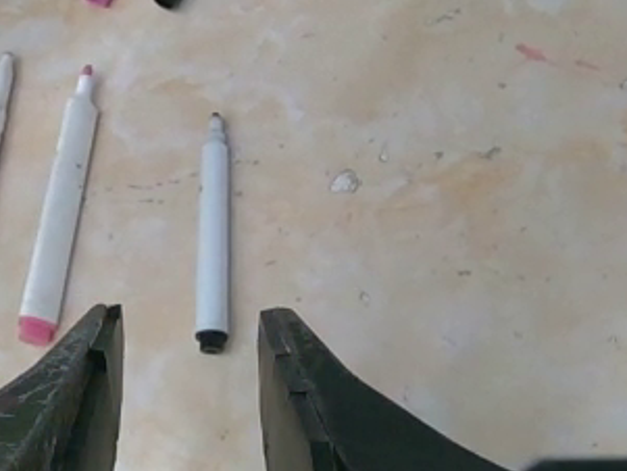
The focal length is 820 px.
Of the point at (153, 38) and the point at (380, 292), which sits deeper in the scene? -> point at (153, 38)
From this vantage point, how far off is the point at (169, 132) (cm)? Digits only. -> 28.8
How big is the depth gap between the point at (42, 151) and the point at (203, 274) (cm)? Digits only. -> 5.6
How far away does the point at (378, 242) sit from the point where this was shot (cm)? Digits only. -> 24.4
